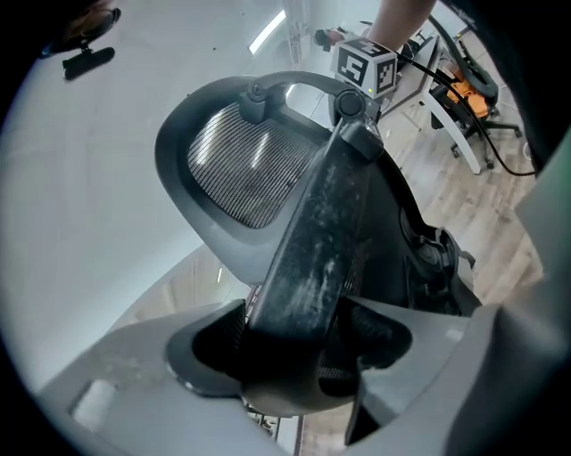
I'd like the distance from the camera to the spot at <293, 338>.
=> ~0.084 m.
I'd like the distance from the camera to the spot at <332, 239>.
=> ~0.104 m.
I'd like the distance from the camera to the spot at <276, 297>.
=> ~0.090 m.
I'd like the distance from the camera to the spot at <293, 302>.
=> ~0.091 m.
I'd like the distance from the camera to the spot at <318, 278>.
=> ~0.097 m.
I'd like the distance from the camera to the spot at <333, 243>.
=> ~0.103 m.
